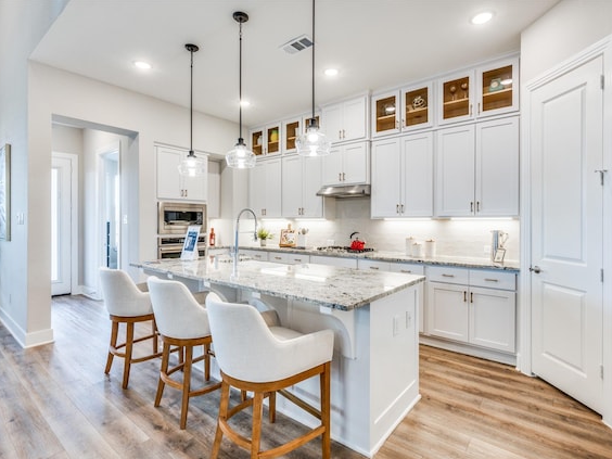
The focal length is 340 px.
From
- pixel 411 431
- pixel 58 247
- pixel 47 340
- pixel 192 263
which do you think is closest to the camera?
pixel 411 431

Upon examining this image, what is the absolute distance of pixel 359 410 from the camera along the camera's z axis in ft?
6.18

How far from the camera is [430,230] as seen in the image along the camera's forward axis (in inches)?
159

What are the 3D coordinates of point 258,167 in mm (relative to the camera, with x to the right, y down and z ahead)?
(-785, -1029, 5631)

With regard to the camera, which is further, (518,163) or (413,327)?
(518,163)

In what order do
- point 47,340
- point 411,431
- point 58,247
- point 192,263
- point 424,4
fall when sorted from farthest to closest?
point 58,247 > point 47,340 > point 192,263 > point 424,4 > point 411,431

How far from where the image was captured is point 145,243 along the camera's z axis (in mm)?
4403

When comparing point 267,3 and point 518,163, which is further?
point 518,163

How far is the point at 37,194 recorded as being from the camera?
3.58m

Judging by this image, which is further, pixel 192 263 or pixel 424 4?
pixel 192 263

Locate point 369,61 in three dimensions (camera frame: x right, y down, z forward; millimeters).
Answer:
(650, -1722, 3455)

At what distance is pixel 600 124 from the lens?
221cm

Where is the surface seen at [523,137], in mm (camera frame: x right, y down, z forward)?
(1857, -787, 2868)

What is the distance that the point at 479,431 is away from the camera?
2.06 m

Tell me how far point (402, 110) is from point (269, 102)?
5.92 ft

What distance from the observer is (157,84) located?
406 centimetres

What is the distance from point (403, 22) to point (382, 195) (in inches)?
74.1

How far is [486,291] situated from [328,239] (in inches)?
94.9

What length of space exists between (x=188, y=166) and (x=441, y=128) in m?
2.69

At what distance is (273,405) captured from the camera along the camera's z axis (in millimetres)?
2145

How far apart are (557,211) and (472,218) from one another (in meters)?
1.07

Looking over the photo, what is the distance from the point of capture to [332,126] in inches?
181

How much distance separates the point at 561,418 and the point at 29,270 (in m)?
4.81
